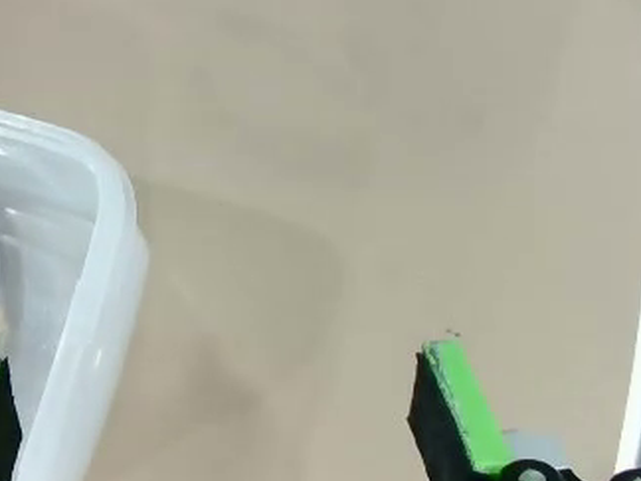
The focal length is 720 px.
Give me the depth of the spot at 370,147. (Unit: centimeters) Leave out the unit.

41.1

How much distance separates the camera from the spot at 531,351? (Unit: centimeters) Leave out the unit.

38.0

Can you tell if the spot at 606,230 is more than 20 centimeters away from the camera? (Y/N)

Y

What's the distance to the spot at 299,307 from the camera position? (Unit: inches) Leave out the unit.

15.5

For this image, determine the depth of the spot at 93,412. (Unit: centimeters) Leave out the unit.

36.5

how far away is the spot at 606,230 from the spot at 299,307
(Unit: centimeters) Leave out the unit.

18.1

